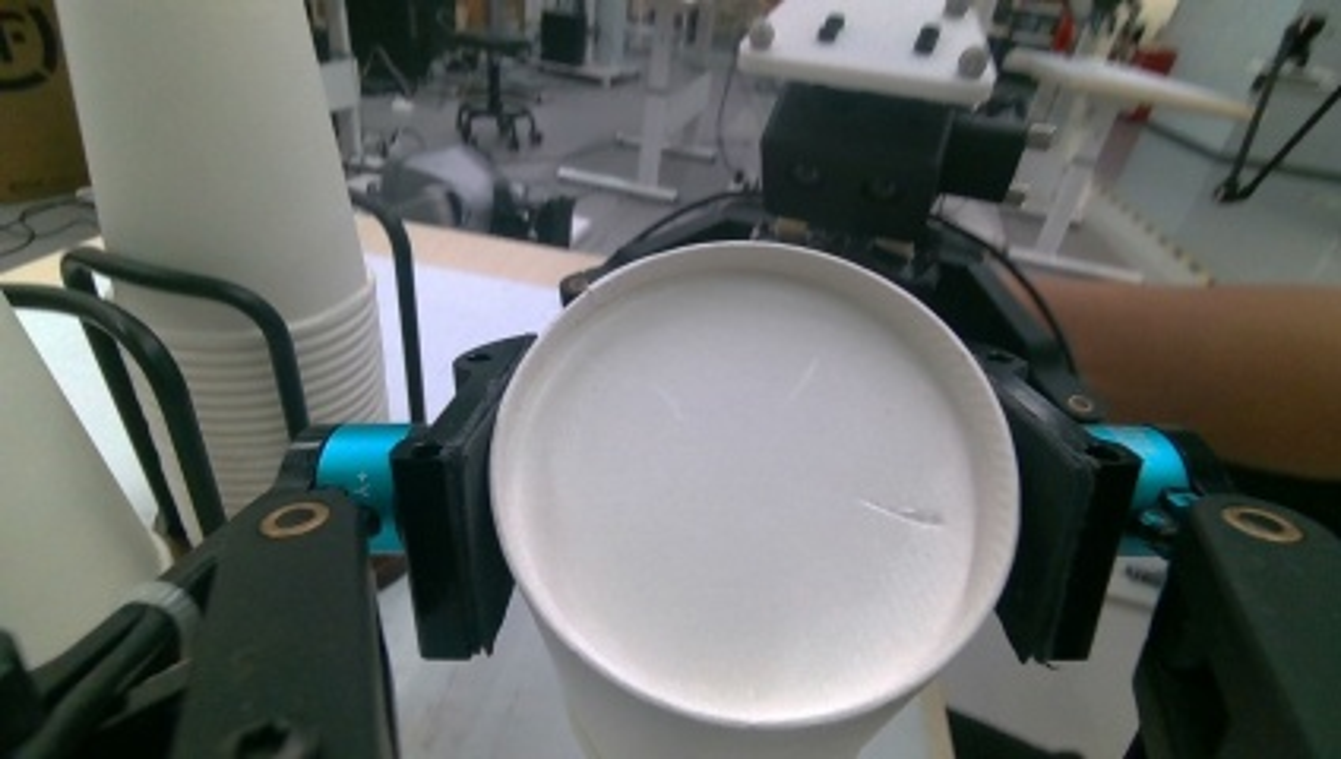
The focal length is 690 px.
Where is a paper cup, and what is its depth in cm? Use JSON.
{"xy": [751, 469], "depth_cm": 8.0}
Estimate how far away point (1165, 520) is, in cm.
8.1
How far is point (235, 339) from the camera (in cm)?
19.6
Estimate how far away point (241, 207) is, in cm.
18.5
